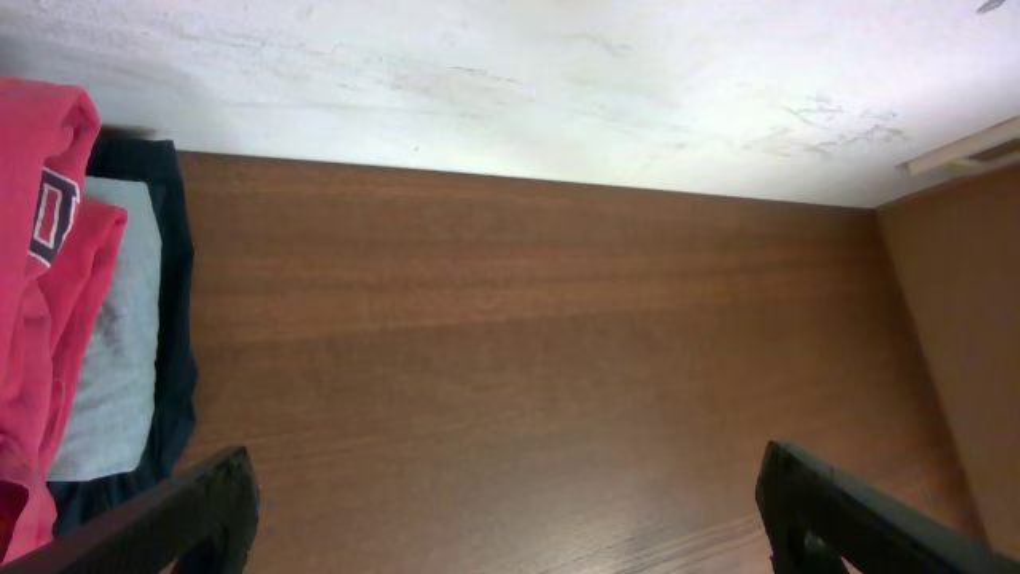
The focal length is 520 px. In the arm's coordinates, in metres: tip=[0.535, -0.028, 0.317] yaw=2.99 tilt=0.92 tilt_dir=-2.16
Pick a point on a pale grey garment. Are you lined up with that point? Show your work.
Pale grey garment: pixel (112, 413)
Spot straight below the gripper: (283, 470)
Gap right in the image ≈ -0.098 m
Gap up in the image ≈ 0.027 m
Image right, in the arm's axes = (cos(yaw), sin(yaw)) = (cos(2.99), sin(2.99)) = (-0.989, 0.151)
Image up, in the arm's axes = (-sin(yaw), cos(yaw)) = (-0.151, -0.989)
Move = gap right · image right + gap up · image up = -0.098 · (-0.989, 0.151) + 0.027 · (-0.151, -0.989) = (0.093, -0.042) m
Target = tip + move = (0.535, -0.028) + (0.093, -0.042) = (0.628, -0.070) m
Length of the move = √(0.093² + (-0.042)²) = 0.102 m
Lined up (within 0.02 m)? 0.102 ≥ 0.02, so no
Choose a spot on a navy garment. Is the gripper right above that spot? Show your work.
Navy garment: pixel (129, 158)
Spot straight below the gripper: (283, 470)
Gap right in the image ≈ -0.128 m
Gap up in the image ≈ 0.192 m
Image right, in the arm's axes = (cos(yaw), sin(yaw)) = (cos(2.99), sin(2.99)) = (-0.989, 0.151)
Image up, in the arm's axes = (-sin(yaw), cos(yaw)) = (-0.151, -0.989)
Move = gap right · image right + gap up · image up = -0.128 · (-0.989, 0.151) + 0.192 · (-0.151, -0.989) = (0.098, -0.209) m
Target = tip + move = (0.535, -0.028) + (0.098, -0.209) = (0.633, -0.237) m
Length of the move = √(0.098² + (-0.209)²) = 0.231 m
Lined up (within 0.02 m)? 0.231 ≥ 0.02, so no
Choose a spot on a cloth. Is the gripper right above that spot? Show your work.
Cloth: pixel (61, 230)
Spot straight below the gripper: (283, 470)
Gap right in the image ≈ -0.124 m
Gap up in the image ≈ 0.099 m
Image right, in the arm's axes = (cos(yaw), sin(yaw)) = (cos(2.99), sin(2.99)) = (-0.989, 0.151)
Image up, in the arm's axes = (-sin(yaw), cos(yaw)) = (-0.151, -0.989)
Move = gap right · image right + gap up · image up = -0.124 · (-0.989, 0.151) + 0.099 · (-0.151, -0.989) = (0.108, -0.117) m
Target = tip + move = (0.535, -0.028) + (0.108, -0.117) = (0.643, -0.145) m
Length of the move = √(0.108² + (-0.117)²) = 0.159 m
Lined up (within 0.02 m)? 0.159 ≥ 0.02, so no
